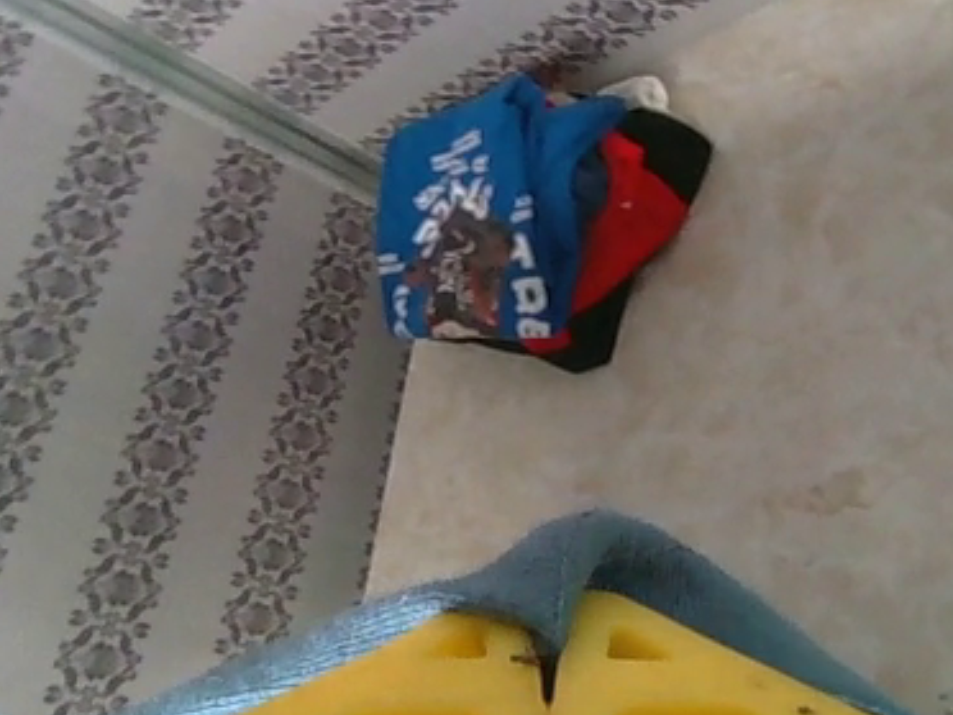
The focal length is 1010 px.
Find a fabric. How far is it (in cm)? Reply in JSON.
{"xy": [480, 242], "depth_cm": 81.1}
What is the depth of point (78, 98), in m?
0.951
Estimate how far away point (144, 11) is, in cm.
95.9
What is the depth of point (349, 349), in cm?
108.9
